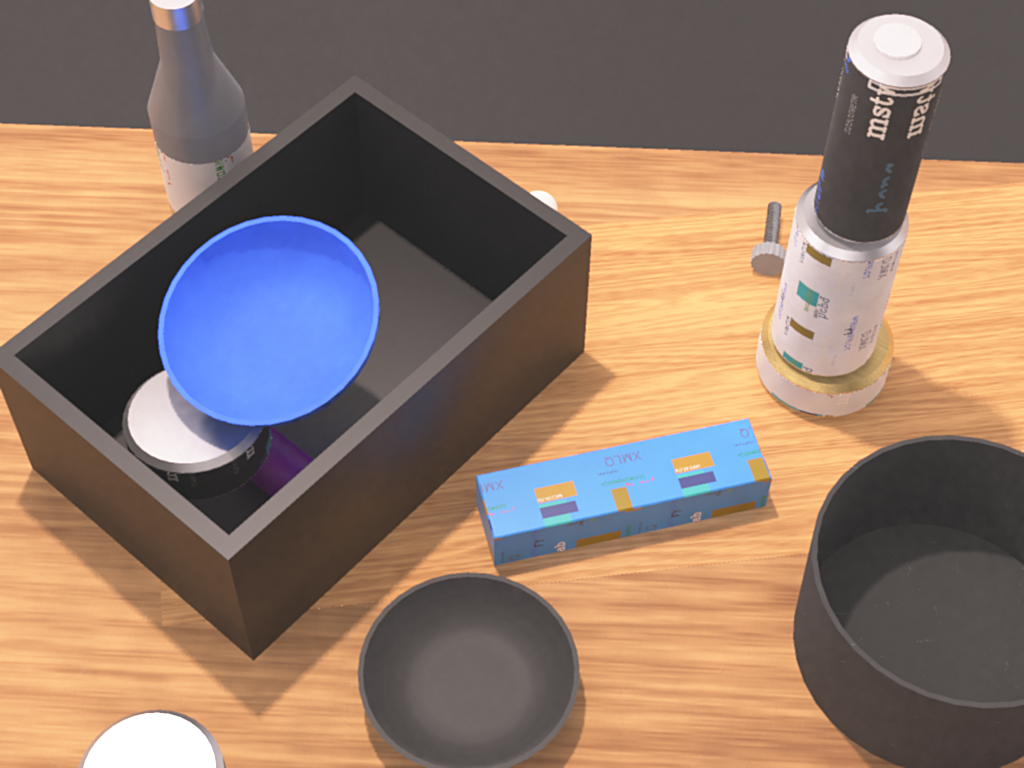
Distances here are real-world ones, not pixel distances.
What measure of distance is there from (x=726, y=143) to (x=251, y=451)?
1292mm

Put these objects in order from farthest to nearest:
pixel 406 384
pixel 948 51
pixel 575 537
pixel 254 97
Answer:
1. pixel 254 97
2. pixel 575 537
3. pixel 406 384
4. pixel 948 51

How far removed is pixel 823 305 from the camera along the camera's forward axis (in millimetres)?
1065

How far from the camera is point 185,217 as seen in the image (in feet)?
3.562

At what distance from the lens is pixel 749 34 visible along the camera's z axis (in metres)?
2.337

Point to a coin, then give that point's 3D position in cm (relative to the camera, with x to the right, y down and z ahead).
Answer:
(897, 41), at (20.0, -17.8, 93.1)

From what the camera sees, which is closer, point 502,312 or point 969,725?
point 969,725

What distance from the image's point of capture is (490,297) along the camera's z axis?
1197 mm

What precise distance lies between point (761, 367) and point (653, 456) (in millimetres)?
112

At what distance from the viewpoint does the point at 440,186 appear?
114.8 cm

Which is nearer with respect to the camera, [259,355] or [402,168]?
[259,355]

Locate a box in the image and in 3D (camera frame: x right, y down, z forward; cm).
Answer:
(622, 491), at (6.6, 6.5, 107.6)

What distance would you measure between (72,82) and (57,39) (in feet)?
0.272

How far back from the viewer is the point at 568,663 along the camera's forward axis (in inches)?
40.34

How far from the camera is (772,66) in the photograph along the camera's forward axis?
2.304 meters

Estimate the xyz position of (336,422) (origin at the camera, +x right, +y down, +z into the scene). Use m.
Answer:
(-0.112, 0.025, 1.141)

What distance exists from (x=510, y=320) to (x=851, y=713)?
0.298m

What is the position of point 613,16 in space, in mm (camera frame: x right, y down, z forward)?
(133, -483, 2355)

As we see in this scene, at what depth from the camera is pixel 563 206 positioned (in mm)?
1250
